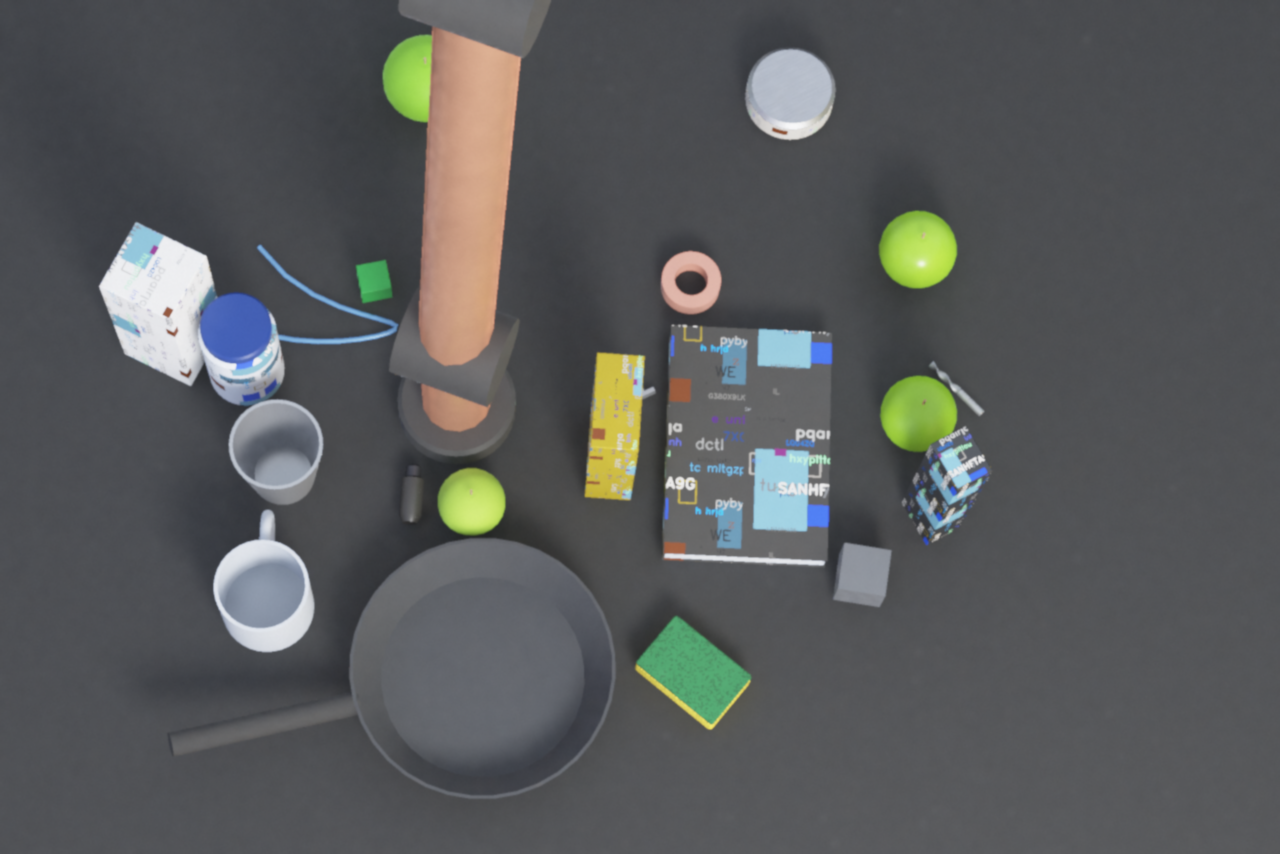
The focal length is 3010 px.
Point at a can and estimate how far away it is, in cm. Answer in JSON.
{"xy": [790, 93], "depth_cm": 290.0}
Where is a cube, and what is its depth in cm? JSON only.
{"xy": [374, 281], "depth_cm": 283.2}
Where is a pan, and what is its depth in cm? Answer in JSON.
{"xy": [465, 672], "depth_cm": 275.5}
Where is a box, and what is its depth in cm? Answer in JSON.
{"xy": [159, 301], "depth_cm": 264.2}
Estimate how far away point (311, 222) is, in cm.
287.7
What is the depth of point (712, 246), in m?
2.889
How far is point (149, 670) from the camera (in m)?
2.746
